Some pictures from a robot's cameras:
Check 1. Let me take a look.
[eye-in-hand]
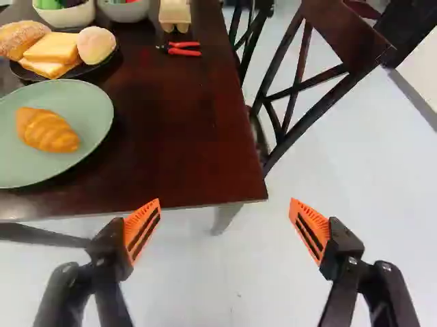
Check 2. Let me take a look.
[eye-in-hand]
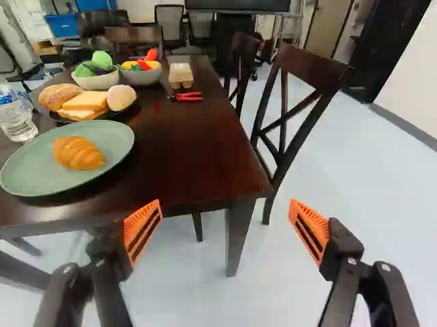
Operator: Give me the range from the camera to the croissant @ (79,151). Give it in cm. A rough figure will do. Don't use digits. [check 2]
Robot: thirty-one centimetres
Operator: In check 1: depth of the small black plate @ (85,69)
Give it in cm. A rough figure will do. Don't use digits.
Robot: thirty-eight centimetres
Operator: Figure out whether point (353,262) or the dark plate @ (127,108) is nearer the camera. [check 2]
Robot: point (353,262)
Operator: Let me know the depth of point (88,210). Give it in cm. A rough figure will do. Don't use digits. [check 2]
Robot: twenty-seven centimetres
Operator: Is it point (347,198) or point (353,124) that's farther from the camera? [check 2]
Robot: point (353,124)
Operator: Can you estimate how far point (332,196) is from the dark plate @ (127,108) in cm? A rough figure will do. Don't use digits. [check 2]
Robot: one hundred thirty-three centimetres
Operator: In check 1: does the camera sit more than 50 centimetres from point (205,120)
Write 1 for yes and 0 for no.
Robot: 0
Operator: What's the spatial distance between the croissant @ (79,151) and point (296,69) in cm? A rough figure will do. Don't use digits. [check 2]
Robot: sixty-nine centimetres
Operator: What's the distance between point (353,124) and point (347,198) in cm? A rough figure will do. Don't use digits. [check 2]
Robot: one hundred twenty-nine centimetres
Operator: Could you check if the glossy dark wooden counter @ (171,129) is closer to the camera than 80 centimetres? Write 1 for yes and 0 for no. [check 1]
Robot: 1
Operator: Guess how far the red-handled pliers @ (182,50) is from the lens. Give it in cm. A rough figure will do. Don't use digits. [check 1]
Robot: forty-six centimetres
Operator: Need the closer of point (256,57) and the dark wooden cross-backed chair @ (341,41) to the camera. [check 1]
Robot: the dark wooden cross-backed chair @ (341,41)
